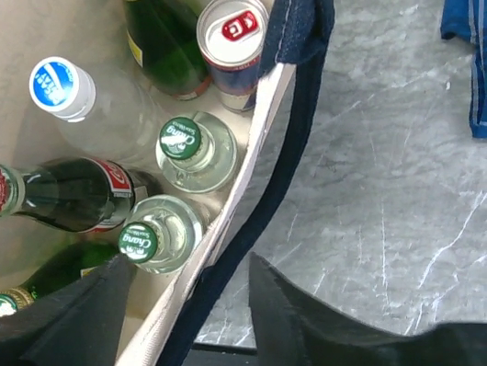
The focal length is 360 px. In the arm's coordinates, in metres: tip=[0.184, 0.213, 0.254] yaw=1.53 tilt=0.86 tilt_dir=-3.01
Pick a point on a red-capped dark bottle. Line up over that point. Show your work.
Red-capped dark bottle: pixel (79, 195)
Spot straight below the gripper: (239, 228)
Error right in the image: about -0.088 m
Error up in the image: about 0.029 m
Image right, in the arm's axes = (cos(yaw), sin(yaw)) = (cos(1.53), sin(1.53)) = (0.041, 0.999)
Image up, in the arm's axes = (-sin(yaw), cos(yaw)) = (-0.999, 0.041)
Move = error right * image right + error up * image up = -0.088 * (0.041, 0.999) + 0.029 * (-0.999, 0.041) = (-0.033, -0.087) m
Target = tip + move = (0.184, 0.213) + (-0.033, -0.087) = (0.151, 0.126) m
Length of the move = sqrt((-0.033)^2 + (-0.087)^2) = 0.093 m
Lined up already (within 0.02 m)? 0.093 >= 0.02, so no
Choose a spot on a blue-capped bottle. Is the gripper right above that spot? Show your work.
Blue-capped bottle: pixel (110, 119)
Spot straight below the gripper: (239, 228)
Error right in the image: about -0.068 m
Error up in the image: about 0.079 m
Image right, in the arm's axes = (cos(yaw), sin(yaw)) = (cos(1.53), sin(1.53)) = (0.041, 0.999)
Image up, in the arm's axes = (-sin(yaw), cos(yaw)) = (-0.999, 0.041)
Move = error right * image right + error up * image up = -0.068 * (0.041, 0.999) + 0.079 * (-0.999, 0.041) = (-0.082, -0.065) m
Target = tip + move = (0.184, 0.213) + (-0.082, -0.065) = (0.102, 0.148) m
Length of the move = sqrt((-0.082)^2 + (-0.065)^2) = 0.105 m
Lined up (within 0.02 m)? 0.105 >= 0.02, so no
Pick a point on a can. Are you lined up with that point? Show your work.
Can: pixel (231, 25)
Spot straight below the gripper: (239, 228)
Error right in the image: about 0.005 m (as if seen from straight overhead; perspective puts the point's pixel left of the landing spot)
Error up in the image: about 0.150 m
Image right, in the arm's axes = (cos(yaw), sin(yaw)) = (cos(1.53), sin(1.53)) = (0.041, 0.999)
Image up, in the arm's axes = (-sin(yaw), cos(yaw)) = (-0.999, 0.041)
Move = error right * image right + error up * image up = 0.005 * (0.041, 0.999) + 0.150 * (-0.999, 0.041) = (-0.150, 0.011) m
Target = tip + move = (0.184, 0.213) + (-0.150, 0.011) = (0.034, 0.224) m
Length of the move = sqrt((-0.150)^2 + 0.011^2) = 0.150 m
Lined up (within 0.02 m)? 0.150 >= 0.02, so no
